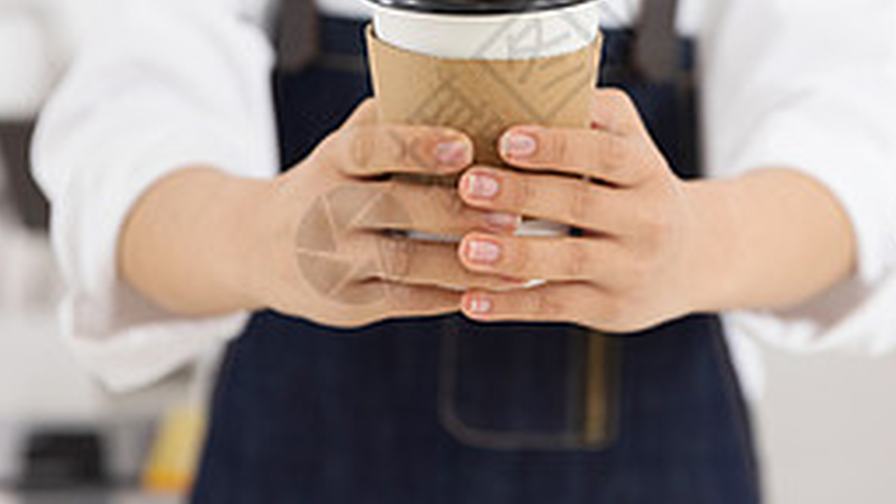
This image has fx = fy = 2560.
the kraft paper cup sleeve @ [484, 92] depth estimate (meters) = 0.937
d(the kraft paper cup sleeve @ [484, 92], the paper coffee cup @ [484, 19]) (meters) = 0.031
